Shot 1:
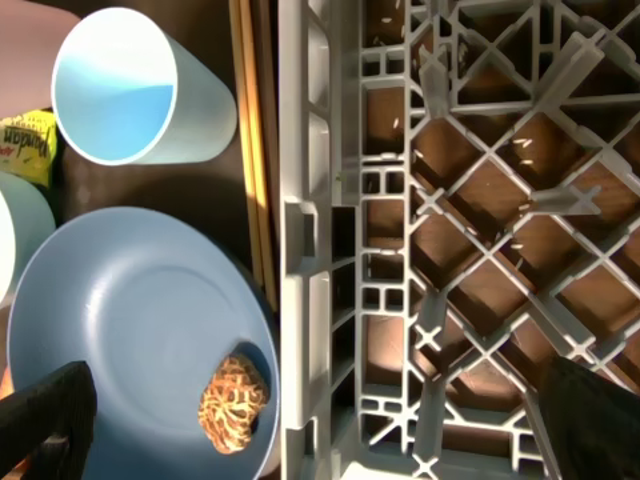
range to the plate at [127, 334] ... 316 mm
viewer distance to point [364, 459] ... 259 mm
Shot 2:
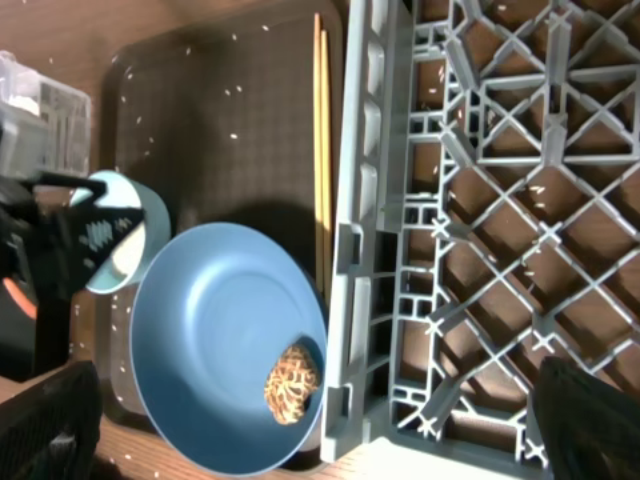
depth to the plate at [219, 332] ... 403 mm
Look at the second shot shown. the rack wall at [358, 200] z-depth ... 257 mm
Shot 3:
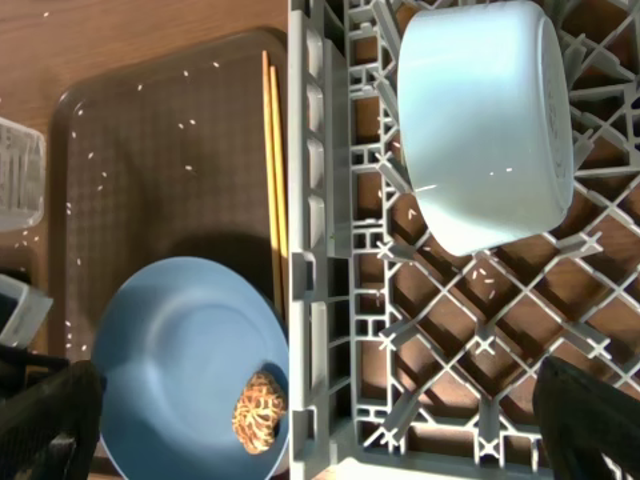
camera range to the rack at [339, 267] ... 339 mm
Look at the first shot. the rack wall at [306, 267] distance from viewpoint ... 188 mm
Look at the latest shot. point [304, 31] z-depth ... 287 mm
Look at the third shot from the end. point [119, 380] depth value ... 320 mm
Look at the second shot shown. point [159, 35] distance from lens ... 461 mm
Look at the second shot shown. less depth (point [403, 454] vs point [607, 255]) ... point [607, 255]
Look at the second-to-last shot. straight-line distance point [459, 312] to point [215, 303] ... 221 mm
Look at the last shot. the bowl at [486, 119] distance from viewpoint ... 159 mm
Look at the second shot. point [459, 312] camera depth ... 302 mm
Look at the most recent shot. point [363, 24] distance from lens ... 355 mm
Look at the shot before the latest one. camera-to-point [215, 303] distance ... 405 mm
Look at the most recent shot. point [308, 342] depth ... 269 mm
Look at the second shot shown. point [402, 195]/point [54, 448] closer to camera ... point [54, 448]
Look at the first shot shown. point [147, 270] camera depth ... 305 mm
